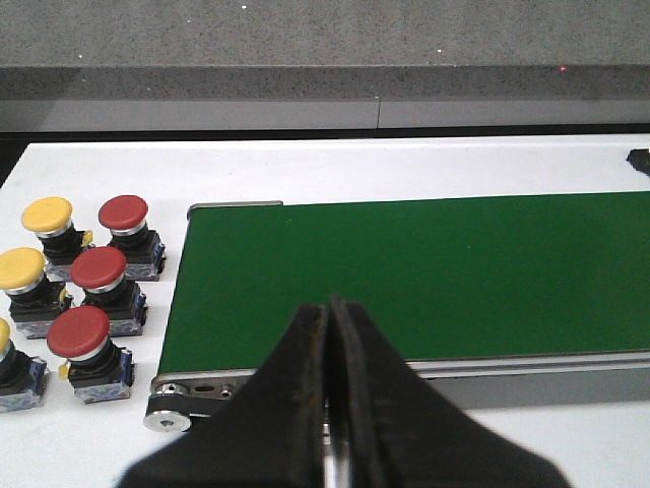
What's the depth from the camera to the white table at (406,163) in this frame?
56.6 cm.
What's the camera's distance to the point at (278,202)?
42.4 cm.
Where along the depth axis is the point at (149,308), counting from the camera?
42.9 cm.
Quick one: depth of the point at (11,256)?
37.0 cm.
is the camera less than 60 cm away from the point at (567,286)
Yep.
